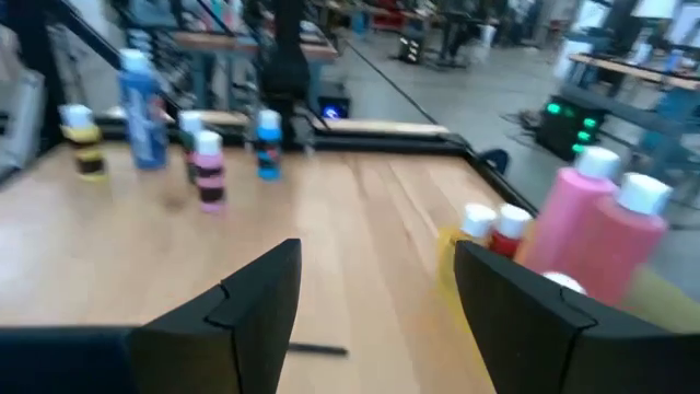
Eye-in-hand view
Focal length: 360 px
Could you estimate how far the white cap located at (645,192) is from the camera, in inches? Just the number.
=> 10.5
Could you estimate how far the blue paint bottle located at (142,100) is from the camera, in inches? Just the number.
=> 19.2
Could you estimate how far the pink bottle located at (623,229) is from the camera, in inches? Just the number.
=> 10.7
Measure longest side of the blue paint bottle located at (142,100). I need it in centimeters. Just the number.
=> 16.7
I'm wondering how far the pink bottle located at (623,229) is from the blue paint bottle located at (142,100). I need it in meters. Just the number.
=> 0.564
